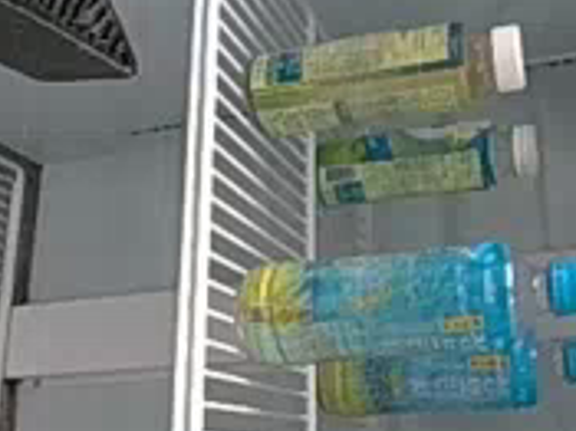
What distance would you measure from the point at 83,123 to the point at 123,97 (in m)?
0.09

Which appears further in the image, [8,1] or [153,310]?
[153,310]

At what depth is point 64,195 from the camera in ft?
3.08

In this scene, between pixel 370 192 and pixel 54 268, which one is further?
pixel 54 268

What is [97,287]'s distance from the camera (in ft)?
2.87

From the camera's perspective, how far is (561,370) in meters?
0.49

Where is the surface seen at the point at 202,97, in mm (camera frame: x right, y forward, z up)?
(-48, 432, 68)

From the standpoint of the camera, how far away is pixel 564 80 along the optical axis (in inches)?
27.70

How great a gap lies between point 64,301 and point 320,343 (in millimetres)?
548

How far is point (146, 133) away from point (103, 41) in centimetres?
71.9

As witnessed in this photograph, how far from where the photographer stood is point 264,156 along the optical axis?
569 millimetres

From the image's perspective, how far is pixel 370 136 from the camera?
590mm

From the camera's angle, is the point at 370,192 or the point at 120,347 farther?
the point at 120,347

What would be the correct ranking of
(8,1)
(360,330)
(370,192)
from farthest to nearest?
1. (370,192)
2. (360,330)
3. (8,1)

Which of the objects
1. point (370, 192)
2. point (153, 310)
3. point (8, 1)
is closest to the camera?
point (8, 1)

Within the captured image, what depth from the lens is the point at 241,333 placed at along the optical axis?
438 millimetres

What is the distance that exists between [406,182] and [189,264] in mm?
230

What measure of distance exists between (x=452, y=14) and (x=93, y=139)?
464 millimetres

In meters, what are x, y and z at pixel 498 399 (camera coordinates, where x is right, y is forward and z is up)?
(0.151, 0.490, -0.132)

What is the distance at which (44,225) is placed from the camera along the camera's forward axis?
93.7cm

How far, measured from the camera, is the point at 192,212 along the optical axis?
0.41 meters

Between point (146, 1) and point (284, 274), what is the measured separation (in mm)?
319

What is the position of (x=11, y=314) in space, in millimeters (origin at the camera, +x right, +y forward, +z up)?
(-319, 882, -118)
